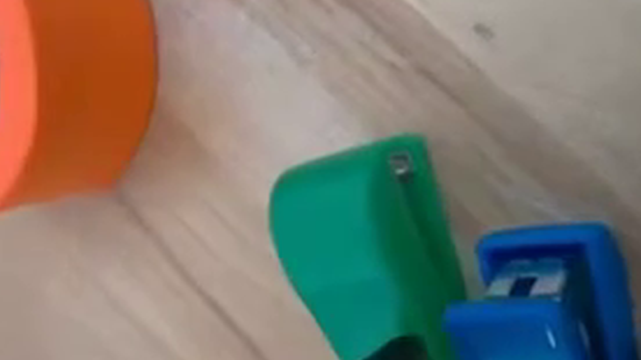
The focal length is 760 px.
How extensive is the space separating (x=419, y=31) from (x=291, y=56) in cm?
2.5

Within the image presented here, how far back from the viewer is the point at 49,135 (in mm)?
139

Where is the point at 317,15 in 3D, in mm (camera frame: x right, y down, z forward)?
(0, -26, 126)

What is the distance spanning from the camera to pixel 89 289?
17.5 cm

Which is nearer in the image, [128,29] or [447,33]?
[447,33]

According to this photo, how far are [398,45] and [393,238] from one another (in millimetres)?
31

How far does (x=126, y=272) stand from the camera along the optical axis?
16.7cm

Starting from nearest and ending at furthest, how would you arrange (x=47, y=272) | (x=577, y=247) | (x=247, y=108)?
(x=577, y=247)
(x=247, y=108)
(x=47, y=272)

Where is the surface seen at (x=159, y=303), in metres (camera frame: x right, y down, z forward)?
(-0.032, 0.026, 0.163)

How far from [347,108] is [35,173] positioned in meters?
0.057

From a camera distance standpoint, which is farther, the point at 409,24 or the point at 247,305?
the point at 247,305

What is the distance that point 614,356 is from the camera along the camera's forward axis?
0.317 feet

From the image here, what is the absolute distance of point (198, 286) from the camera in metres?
0.155

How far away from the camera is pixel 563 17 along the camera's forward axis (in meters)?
0.102

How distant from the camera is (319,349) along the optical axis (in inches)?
5.54

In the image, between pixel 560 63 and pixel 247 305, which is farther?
pixel 247 305

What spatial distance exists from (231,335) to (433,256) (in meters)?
0.056

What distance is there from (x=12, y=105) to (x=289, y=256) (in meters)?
0.056

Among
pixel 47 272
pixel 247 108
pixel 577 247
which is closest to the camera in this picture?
pixel 577 247

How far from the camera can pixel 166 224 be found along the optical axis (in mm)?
156

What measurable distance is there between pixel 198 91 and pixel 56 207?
0.051 metres

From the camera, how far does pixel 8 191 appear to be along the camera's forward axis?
145mm

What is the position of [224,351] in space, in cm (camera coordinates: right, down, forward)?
(-1.9, 3.5, 15.5)
